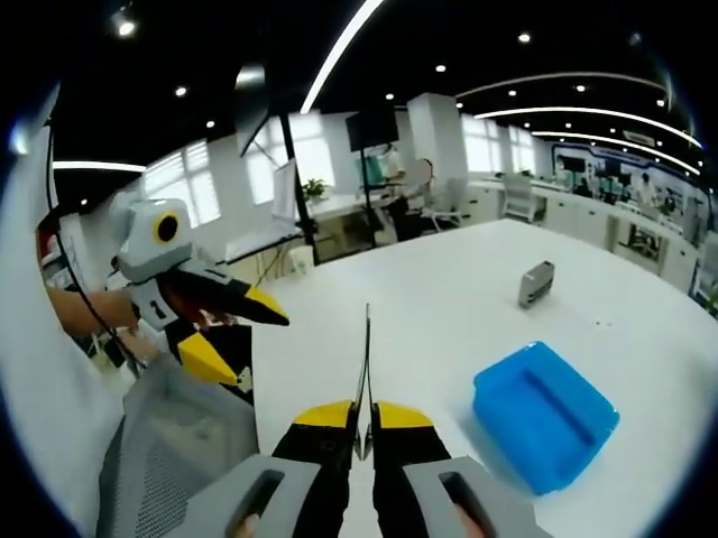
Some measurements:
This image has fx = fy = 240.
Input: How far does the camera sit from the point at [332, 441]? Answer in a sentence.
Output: The point at [332, 441] sits about 0.07 m away.
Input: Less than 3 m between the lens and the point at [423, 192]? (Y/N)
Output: Y
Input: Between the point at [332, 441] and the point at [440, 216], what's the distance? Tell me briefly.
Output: 2.32 m
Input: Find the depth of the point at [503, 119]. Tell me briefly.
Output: 4.02 m or so.
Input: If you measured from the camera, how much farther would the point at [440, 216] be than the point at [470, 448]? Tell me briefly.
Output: 1.94 m farther.
